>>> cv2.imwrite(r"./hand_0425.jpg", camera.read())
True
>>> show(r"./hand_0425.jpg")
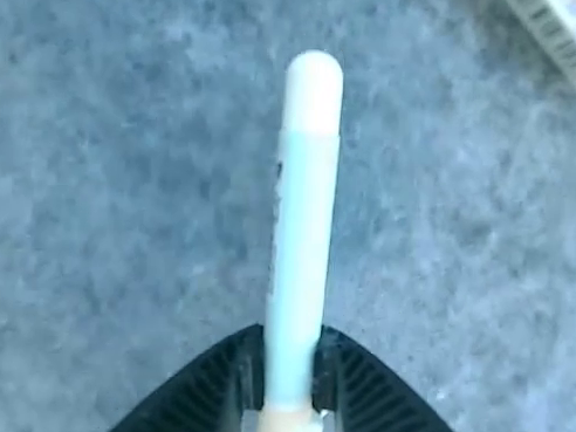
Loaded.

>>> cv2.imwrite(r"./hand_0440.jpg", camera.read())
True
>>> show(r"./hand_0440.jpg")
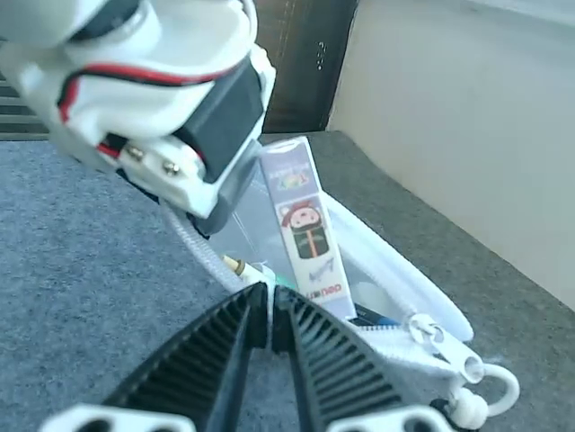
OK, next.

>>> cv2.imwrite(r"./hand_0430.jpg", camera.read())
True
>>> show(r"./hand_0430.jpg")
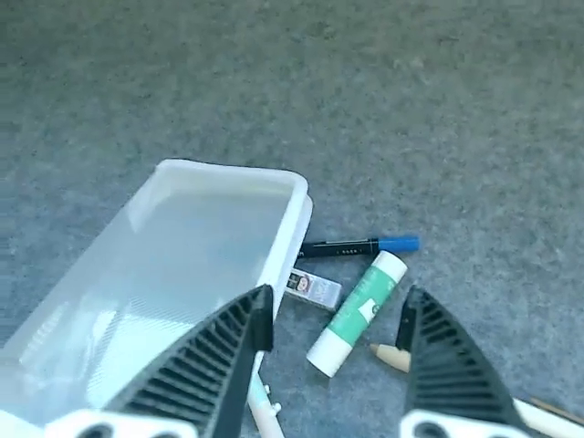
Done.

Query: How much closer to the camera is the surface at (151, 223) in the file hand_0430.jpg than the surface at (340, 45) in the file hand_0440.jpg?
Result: 0.334 m
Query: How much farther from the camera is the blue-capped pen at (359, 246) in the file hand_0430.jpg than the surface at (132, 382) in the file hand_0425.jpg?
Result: 0.123 m
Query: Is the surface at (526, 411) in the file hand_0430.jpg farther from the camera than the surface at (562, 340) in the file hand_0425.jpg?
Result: yep
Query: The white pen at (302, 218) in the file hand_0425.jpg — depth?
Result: 0.111 m
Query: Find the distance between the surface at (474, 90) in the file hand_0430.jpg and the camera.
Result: 0.315 m
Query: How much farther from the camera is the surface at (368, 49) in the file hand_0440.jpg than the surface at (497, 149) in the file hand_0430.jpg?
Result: 0.335 m
